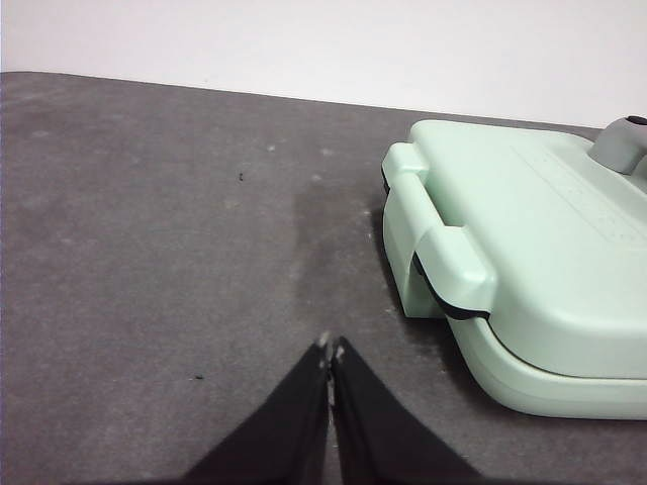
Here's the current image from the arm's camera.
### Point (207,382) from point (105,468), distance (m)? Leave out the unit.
0.060

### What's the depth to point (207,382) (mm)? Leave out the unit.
246

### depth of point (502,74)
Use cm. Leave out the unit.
70.4

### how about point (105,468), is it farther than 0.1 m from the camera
yes

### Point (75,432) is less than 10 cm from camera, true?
no

